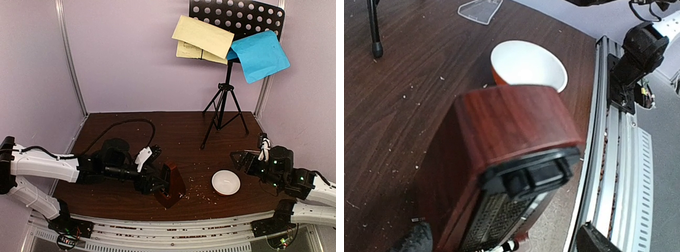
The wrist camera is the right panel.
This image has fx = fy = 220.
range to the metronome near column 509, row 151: 5.5 cm.
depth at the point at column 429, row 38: 36.9 cm.
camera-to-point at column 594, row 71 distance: 46.0 cm.
